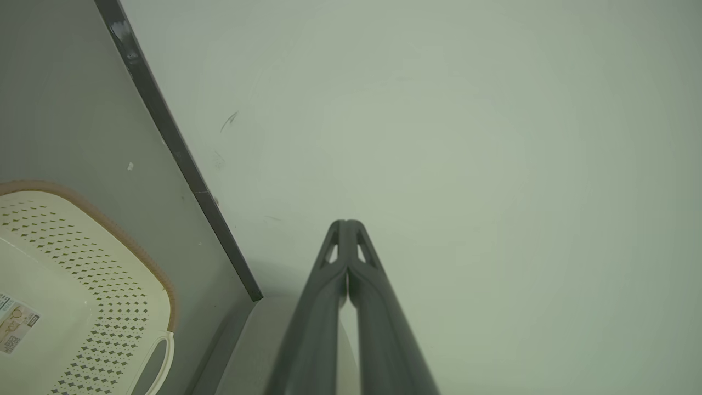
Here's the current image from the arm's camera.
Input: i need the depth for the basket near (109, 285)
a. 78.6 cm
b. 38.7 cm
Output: b. 38.7 cm
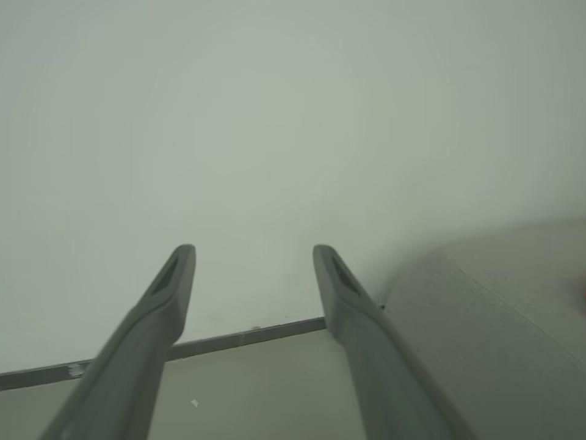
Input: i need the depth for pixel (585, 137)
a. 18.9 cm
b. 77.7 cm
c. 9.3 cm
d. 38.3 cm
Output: b. 77.7 cm
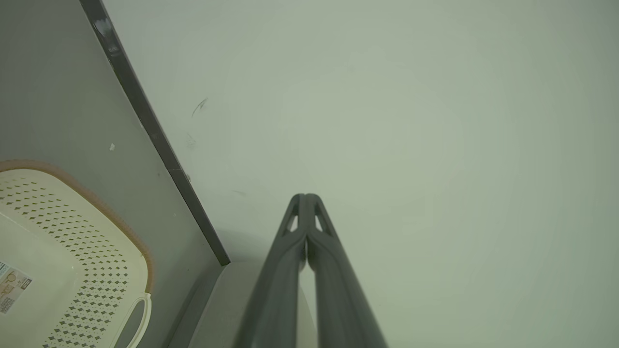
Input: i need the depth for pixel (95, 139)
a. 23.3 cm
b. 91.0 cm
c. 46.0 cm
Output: c. 46.0 cm
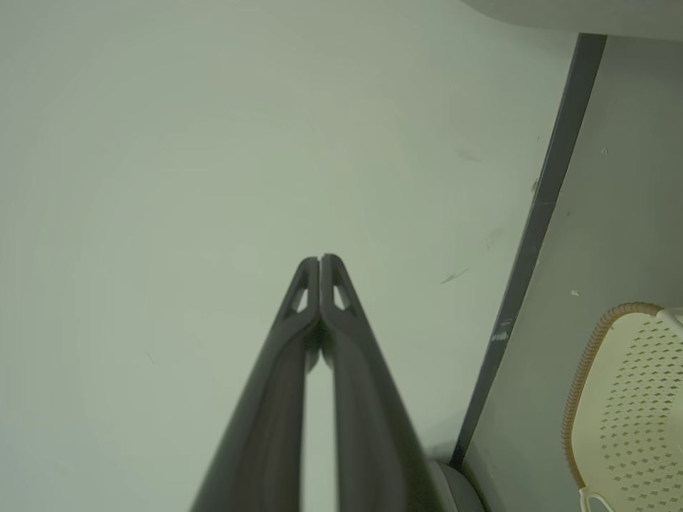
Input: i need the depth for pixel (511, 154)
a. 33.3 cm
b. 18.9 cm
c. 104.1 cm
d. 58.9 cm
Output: d. 58.9 cm
